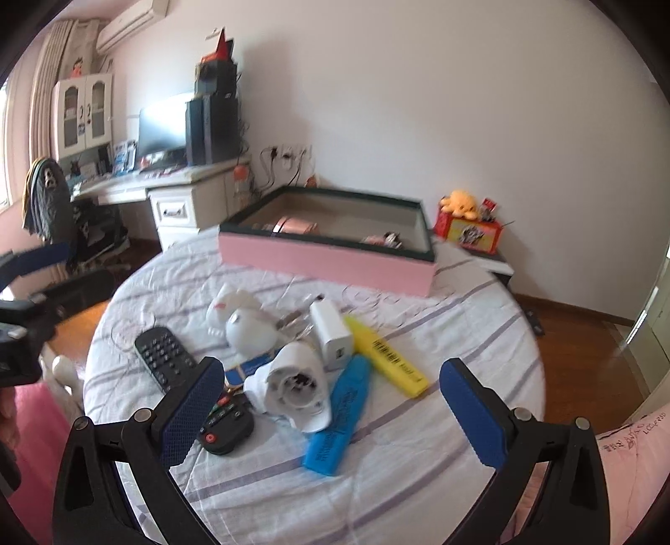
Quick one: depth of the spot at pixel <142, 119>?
It's roughly 110.6 cm from the lens.
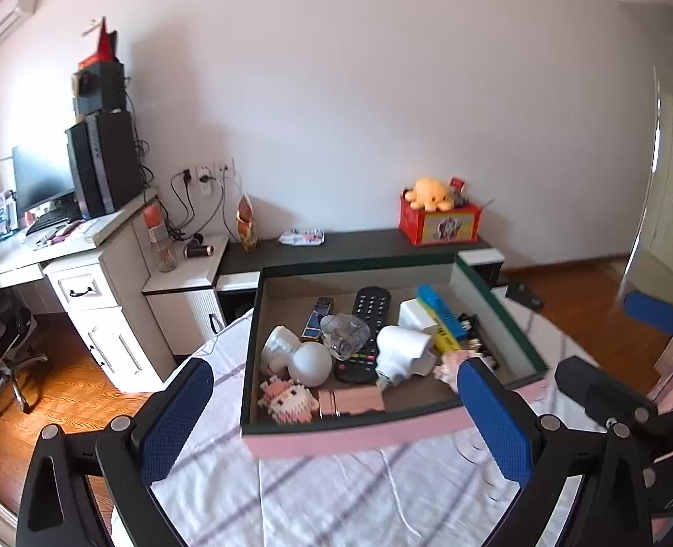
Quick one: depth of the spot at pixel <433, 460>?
It's roughly 21.2 cm from the lens.
